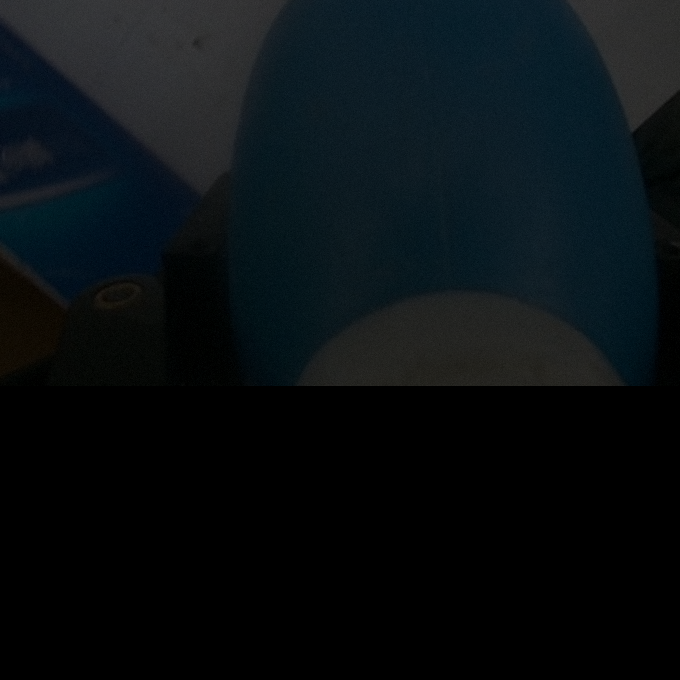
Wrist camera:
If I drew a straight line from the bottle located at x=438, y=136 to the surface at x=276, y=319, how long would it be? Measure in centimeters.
3.4 cm.

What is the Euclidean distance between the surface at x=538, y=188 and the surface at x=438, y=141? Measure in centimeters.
1.5 cm.

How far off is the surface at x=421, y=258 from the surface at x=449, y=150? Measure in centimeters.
1.5 cm.

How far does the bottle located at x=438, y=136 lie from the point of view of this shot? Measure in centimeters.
6.9 cm.

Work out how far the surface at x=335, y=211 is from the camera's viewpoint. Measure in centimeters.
6.9 cm.

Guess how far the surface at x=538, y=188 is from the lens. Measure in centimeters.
6.7 cm.

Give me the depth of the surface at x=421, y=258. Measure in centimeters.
6.5 cm.

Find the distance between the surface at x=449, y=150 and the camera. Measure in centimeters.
6.8 cm.

